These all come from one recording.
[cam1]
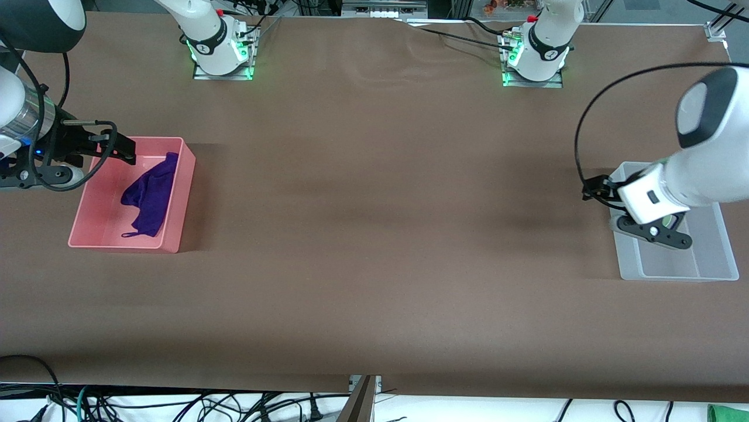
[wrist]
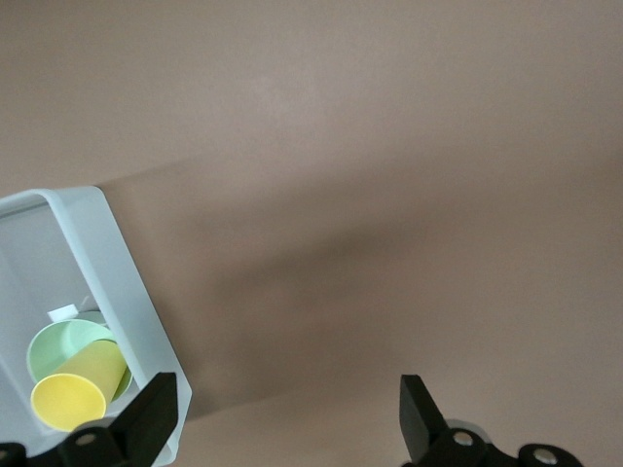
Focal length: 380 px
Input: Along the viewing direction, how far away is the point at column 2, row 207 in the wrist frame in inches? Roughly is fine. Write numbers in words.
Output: fourteen inches
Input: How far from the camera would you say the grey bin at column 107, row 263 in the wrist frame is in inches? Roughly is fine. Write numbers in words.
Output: fourteen inches
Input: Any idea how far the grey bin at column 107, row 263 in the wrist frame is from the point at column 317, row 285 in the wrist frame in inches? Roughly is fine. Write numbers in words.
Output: nine inches
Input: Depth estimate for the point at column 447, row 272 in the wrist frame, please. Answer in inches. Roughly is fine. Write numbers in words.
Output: eighteen inches
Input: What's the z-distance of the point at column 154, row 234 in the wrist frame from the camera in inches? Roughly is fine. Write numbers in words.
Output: seventeen inches
